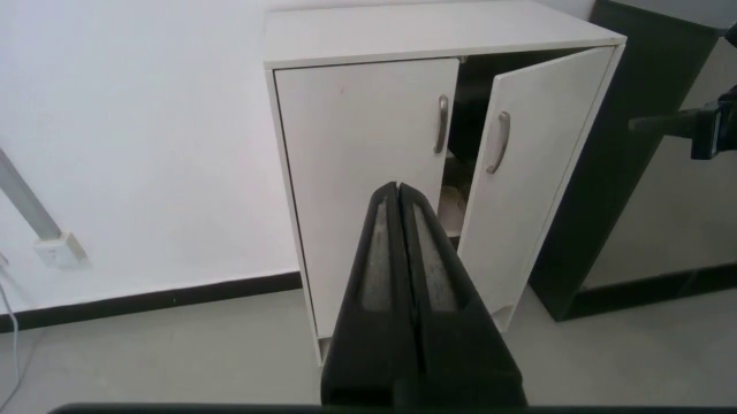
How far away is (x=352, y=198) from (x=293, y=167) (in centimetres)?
10.2

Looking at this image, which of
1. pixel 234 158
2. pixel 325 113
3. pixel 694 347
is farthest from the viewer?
pixel 694 347

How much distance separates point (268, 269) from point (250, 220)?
0.172m

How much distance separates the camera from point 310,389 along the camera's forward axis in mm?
848

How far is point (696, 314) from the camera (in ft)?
3.294

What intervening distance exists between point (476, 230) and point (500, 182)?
0.308ft

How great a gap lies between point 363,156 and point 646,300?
96.6cm

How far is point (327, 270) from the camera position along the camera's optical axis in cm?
64.1

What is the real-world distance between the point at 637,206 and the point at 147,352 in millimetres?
1123

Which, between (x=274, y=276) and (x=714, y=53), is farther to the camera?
(x=274, y=276)

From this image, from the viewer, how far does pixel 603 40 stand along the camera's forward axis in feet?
1.587

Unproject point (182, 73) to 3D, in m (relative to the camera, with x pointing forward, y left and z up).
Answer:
(0.651, 0.317, 0.239)

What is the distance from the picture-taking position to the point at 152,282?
93.4 cm

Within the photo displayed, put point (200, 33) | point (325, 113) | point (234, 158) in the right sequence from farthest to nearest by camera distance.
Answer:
point (234, 158)
point (200, 33)
point (325, 113)

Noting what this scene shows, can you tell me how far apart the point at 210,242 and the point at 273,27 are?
54.4 centimetres

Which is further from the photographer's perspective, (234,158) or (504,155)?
(234,158)

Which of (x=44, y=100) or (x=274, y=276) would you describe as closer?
(x=44, y=100)

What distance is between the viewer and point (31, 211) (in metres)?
0.742

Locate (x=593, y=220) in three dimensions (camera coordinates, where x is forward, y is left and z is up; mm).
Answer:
(777, -470, -19)

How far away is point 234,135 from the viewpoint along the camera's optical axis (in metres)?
0.736

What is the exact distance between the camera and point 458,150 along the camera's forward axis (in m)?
0.627

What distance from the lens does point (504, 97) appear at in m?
0.463

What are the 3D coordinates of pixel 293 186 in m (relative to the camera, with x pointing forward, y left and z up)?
(0.513, 0.099, 0.033)
